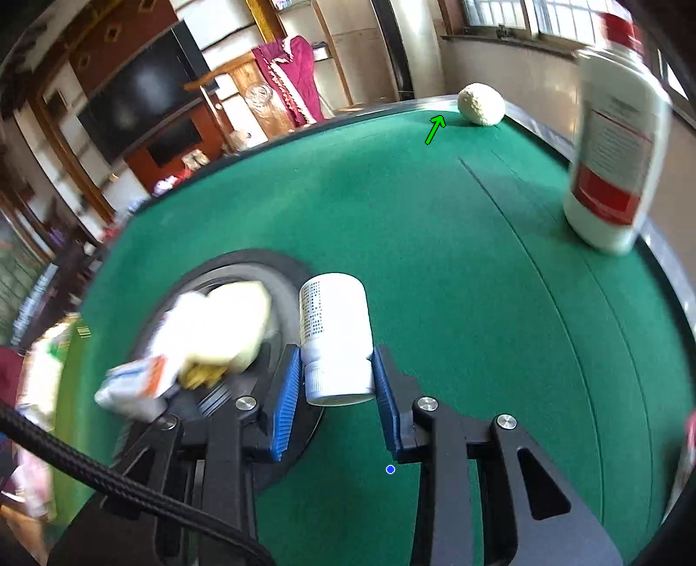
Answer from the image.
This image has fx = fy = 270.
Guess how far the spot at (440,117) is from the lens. approximately 320 millimeters
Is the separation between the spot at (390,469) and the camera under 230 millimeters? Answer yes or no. yes
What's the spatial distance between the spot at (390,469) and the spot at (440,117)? approximately 424 millimeters
